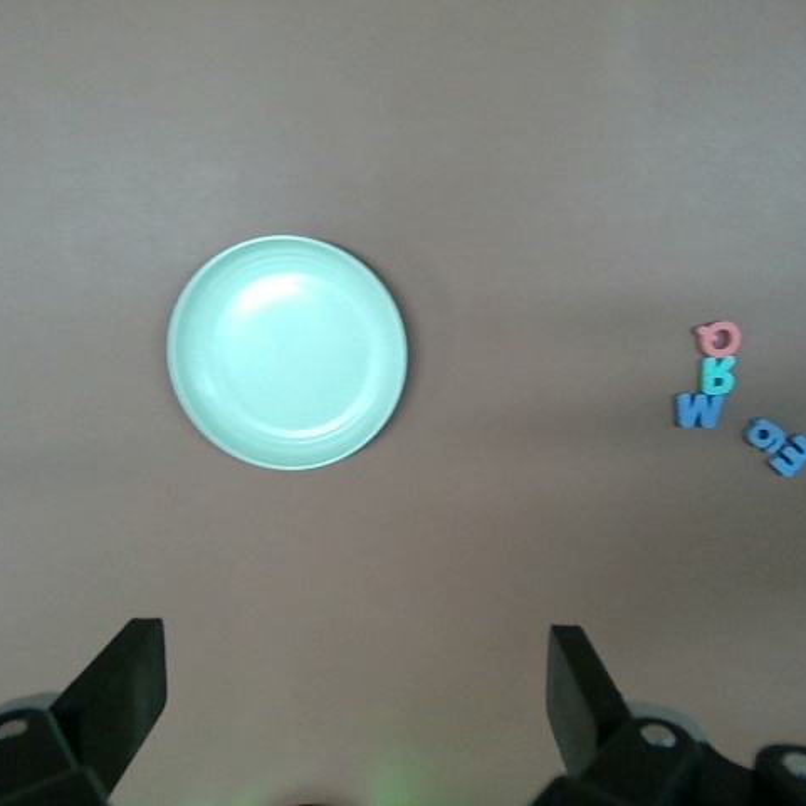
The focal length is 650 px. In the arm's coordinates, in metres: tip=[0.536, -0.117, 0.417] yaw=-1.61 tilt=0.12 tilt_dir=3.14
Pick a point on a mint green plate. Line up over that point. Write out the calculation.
Mint green plate: pixel (286, 331)
Spot straight below the gripper: (383, 387)
Offset right in the picture ≈ -0.084 m
Offset up in the picture ≈ 0.049 m
Picture right, in the arm's axes = (cos(yaw), sin(yaw)) = (cos(-1.61), sin(-1.61)) = (-0.039, -0.999)
Picture up, in the arm's axes = (-sin(yaw), cos(yaw)) = (0.999, -0.039)
Move = offset right * picture right + offset up * picture up = -0.084 * (-0.039, -0.999) + 0.049 * (0.999, -0.039) = (0.052, 0.082) m
Goal = tip + move = (0.536, -0.117) + (0.052, 0.082) = (0.588, -0.035) m
Distance to move = sqrt(0.052^2 + 0.082^2) = 0.097 m
Lined up to begin with (within 0.02 m)? 0.097 >= 0.02, so no
